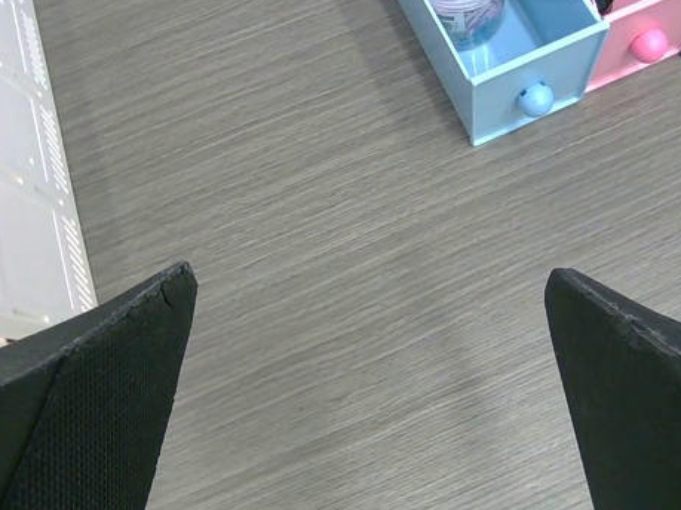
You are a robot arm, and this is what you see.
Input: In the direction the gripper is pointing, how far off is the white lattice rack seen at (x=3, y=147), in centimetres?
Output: 14.0
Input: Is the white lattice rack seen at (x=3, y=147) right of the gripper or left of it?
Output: left
